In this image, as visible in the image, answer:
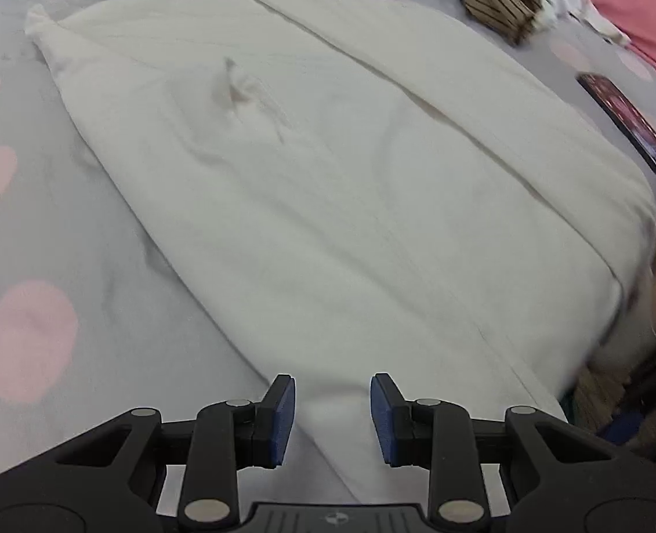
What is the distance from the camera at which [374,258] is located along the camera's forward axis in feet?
0.79

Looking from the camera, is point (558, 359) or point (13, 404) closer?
point (13, 404)

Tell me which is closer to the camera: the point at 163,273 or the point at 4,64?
the point at 163,273

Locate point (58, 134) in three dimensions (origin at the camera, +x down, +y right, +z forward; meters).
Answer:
(-0.105, -0.210, 0.280)

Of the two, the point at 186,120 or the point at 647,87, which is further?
the point at 647,87

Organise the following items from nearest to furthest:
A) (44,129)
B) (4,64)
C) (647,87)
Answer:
1. (44,129)
2. (4,64)
3. (647,87)

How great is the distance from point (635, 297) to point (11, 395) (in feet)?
1.40

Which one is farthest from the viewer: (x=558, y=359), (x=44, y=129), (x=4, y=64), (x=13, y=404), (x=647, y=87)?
(x=647, y=87)

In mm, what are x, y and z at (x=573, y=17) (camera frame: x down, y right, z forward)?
(-423, 407, 553)

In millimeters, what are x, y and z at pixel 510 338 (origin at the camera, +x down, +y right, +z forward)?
(41, 105, 232)

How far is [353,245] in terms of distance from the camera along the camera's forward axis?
24.1 cm

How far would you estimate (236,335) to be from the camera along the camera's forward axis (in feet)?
0.68

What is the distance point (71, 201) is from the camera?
0.25 metres

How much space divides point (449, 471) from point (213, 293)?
0.17m

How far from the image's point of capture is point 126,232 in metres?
0.24

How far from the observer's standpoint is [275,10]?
0.41m

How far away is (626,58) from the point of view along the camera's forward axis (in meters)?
0.51

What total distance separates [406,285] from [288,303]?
0.07 metres

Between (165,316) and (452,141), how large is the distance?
0.24 m

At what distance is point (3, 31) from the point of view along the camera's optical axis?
383mm

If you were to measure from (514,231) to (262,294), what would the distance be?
174 mm

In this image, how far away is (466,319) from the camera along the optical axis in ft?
0.77

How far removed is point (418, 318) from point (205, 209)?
0.445ft
